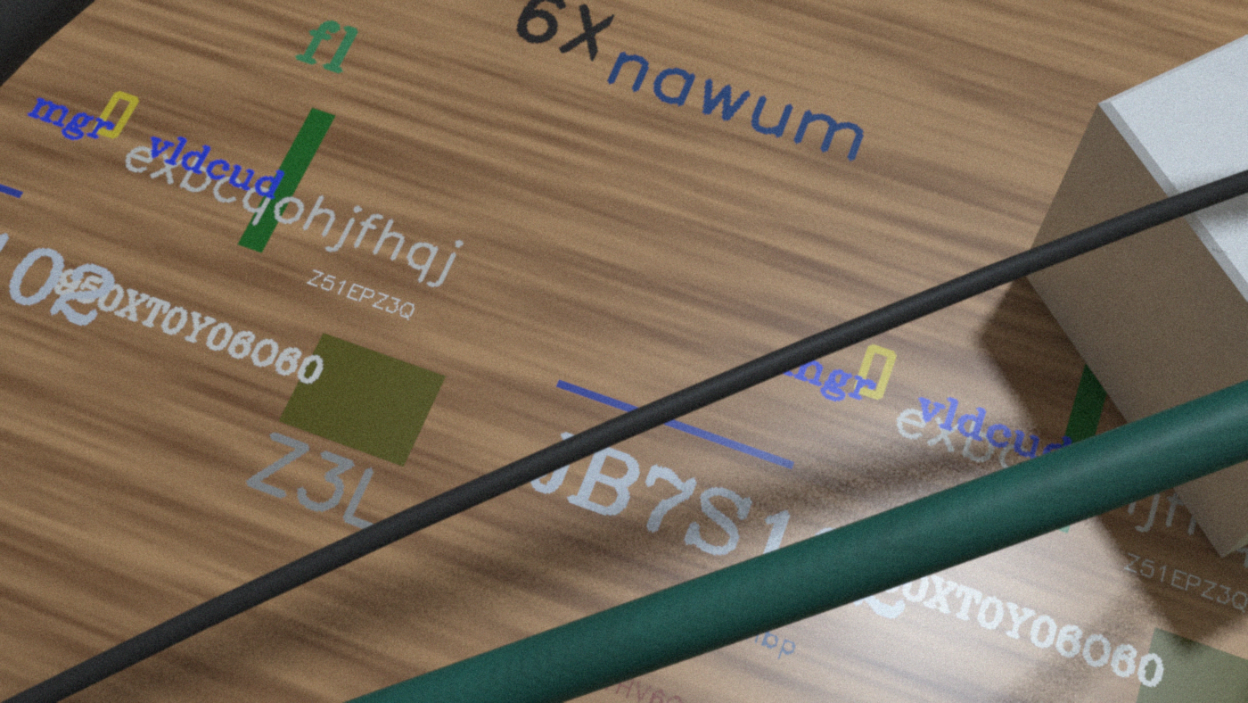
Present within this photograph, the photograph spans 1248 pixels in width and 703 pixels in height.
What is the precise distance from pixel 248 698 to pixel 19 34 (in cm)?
24.6

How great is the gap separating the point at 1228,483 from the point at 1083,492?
0.258 m

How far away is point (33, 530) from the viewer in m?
0.489

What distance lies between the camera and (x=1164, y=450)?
226 millimetres

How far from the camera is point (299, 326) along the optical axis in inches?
20.37

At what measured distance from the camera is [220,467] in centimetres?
49.7

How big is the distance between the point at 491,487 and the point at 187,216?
324 mm

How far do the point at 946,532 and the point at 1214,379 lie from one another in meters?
0.247

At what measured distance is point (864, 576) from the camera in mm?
227

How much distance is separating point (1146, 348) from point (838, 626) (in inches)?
4.71

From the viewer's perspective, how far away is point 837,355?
1.683ft

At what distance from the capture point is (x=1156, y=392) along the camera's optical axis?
18.74 inches

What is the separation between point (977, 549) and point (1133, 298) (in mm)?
260

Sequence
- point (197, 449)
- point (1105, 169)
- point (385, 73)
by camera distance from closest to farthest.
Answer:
1. point (1105, 169)
2. point (197, 449)
3. point (385, 73)

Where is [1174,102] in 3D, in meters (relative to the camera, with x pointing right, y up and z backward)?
(0.147, 0.066, -0.436)

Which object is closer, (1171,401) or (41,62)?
(1171,401)

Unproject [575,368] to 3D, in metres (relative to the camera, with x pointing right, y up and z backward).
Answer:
(-0.015, -0.005, -0.511)

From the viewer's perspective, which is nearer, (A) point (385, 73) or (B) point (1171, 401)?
(B) point (1171, 401)

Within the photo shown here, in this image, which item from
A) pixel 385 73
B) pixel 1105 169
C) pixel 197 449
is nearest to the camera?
pixel 1105 169

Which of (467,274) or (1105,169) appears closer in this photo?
(1105,169)

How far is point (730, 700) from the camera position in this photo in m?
0.467

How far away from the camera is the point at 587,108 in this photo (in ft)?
1.810

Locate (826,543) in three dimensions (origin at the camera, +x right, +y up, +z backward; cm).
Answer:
(2.8, -2.7, -22.9)
